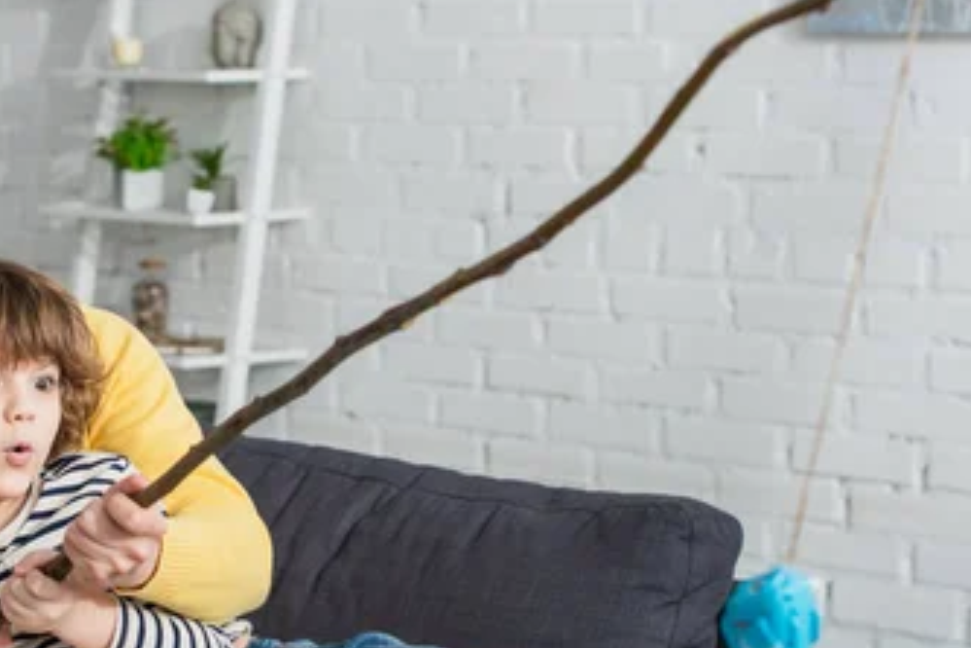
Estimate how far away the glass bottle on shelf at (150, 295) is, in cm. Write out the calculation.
Opposite edges: (155, 257), (151, 341)
Physical size ≈ 17.6 cm
Apparent size = √((155 - 151)² + (341 - 257)²) = 84 px
Focal length ≈ 2240 px
Depth = focal length · physical size / apparent size = 2240 · 17.6 / 84 = 469.3 cm
